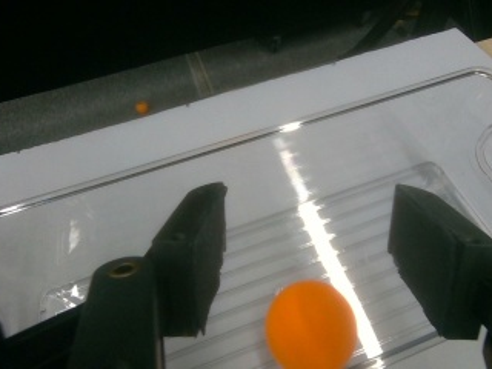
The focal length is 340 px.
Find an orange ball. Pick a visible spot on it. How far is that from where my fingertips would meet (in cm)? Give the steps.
Where the fingertips would meet: pixel (304, 203), depth ≈ 11.2 cm
Orange ball: pixel (311, 328), depth ≈ 13.6 cm
Ahead = object depth - fingertip depth = 13.6 - 11.2 = 2.4 cm
Right of the fingertips ≈ 0.5 cm
Down from the fingertips ≈ 5.2 cm
Distance = √(ahead² + right² + down²) = √(2.4² + 0.5² + 5.2²) = 5.7 cm
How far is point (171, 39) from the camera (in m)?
1.163
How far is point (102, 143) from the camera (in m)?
0.241
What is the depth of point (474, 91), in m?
0.167
